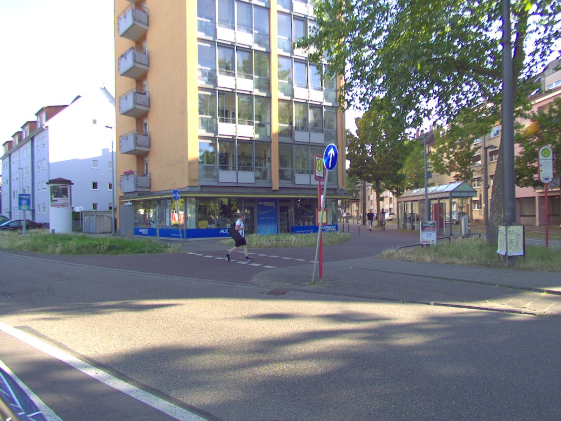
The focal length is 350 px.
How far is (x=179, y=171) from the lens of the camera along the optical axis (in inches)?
843

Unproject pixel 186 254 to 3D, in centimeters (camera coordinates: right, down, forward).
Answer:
(-395, 179, 1480)

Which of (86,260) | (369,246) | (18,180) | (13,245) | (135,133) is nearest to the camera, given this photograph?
(86,260)

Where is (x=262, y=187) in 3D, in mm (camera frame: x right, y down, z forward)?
(-1121, -1406, 21648)

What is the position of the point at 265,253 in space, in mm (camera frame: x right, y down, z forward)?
(-609, 1772, 14786)

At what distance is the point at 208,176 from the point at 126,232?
35.1 ft

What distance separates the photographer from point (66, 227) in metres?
24.9

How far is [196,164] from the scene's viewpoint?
65.2 feet

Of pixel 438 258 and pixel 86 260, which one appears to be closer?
pixel 438 258

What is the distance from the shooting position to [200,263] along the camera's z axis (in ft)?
39.6

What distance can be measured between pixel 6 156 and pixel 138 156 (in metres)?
52.2

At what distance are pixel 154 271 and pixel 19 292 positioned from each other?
3411 millimetres

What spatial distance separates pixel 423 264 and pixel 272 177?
40.8 ft

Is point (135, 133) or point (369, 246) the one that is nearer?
point (369, 246)

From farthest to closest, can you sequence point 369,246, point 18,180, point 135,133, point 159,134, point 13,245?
point 18,180, point 135,133, point 159,134, point 13,245, point 369,246

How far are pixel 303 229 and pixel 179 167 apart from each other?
905 cm

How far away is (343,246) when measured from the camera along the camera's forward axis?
1785 centimetres

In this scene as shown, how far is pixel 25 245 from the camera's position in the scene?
17.4m

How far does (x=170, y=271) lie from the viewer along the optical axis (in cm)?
1063

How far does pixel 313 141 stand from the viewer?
23247 mm

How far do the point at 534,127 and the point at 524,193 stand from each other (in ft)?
35.5

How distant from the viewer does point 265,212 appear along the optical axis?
23213 millimetres

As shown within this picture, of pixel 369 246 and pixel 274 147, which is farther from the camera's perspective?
pixel 274 147
